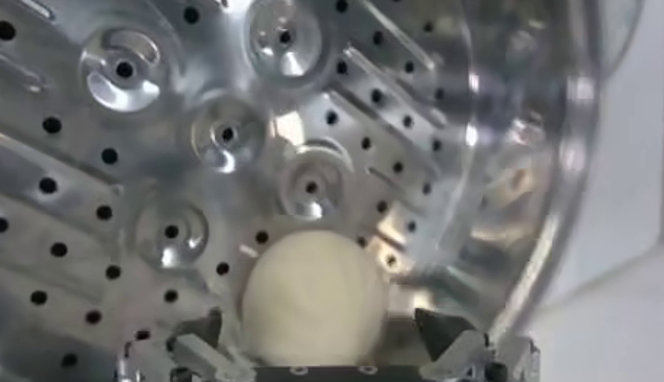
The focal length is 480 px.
I need to know which is nearer the camera, point (x=478, y=37) or the perforated tray at (x=124, y=111).
Answer:
The perforated tray at (x=124, y=111)
i need the depth for point (x=480, y=263)
I need it in inches.
Answer:
10.1 inches
Does point (x=520, y=320) lie beyond 22 inches of the camera?
Answer:
No
From the camera, how far is point (x=186, y=266) (inches)?
Answer:
8.8 inches
Point (x=375, y=246) closer than 4 inches to the lens?
Answer:
No
Depth estimate for point (x=557, y=297), please. I need it in inches.
Answer:
23.4 inches
Based on this photo, what's the distance between point (x=480, y=263) and the perforated tray at (x=124, y=111) (inches)?
Answer:
7.5 inches
